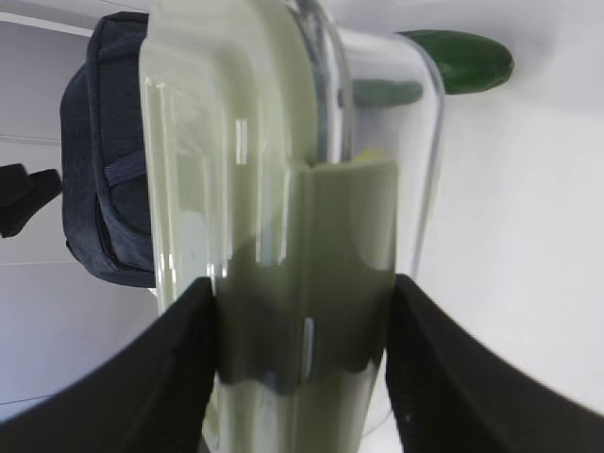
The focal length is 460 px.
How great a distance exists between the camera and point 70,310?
3.827ft

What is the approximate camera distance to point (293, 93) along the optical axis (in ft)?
0.282

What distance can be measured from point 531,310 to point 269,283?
21.7cm

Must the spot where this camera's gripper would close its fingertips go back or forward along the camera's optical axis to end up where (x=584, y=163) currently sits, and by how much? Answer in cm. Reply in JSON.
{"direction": "forward", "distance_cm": 11.8}

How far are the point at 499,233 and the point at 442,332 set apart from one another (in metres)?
0.209

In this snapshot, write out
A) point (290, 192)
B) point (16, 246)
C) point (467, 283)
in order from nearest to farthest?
1. point (290, 192)
2. point (467, 283)
3. point (16, 246)

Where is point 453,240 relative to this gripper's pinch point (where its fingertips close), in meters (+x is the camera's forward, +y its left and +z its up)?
(0.183, -0.099, 0.005)

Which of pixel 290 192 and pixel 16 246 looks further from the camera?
pixel 16 246

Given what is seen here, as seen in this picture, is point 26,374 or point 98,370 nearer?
point 98,370

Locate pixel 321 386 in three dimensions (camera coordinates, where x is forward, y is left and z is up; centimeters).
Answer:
(9.9, -0.4, -3.8)

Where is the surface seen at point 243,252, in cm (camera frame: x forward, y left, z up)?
(9.9, 1.3, -0.9)

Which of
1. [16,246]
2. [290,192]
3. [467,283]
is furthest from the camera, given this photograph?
[16,246]

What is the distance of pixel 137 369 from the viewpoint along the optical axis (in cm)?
7.6

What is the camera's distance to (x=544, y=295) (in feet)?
0.836

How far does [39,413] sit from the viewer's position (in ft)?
0.210

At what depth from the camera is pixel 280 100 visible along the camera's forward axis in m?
0.086

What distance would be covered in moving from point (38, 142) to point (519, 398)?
1.160m

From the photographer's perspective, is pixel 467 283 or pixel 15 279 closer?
pixel 467 283

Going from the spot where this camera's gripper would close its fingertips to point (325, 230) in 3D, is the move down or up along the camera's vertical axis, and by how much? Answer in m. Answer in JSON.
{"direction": "up", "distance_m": 0.021}

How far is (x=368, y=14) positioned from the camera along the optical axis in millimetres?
376

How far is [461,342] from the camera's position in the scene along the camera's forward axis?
0.086 meters

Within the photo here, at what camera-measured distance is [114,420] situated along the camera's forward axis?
0.204ft

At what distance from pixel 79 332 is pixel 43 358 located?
9.5cm

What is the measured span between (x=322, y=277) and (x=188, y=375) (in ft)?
0.103

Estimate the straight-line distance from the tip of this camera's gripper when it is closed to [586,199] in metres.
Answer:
0.188

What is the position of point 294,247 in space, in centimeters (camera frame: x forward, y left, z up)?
(8.9, 0.2, -0.7)

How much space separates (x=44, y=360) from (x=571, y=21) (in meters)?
1.284
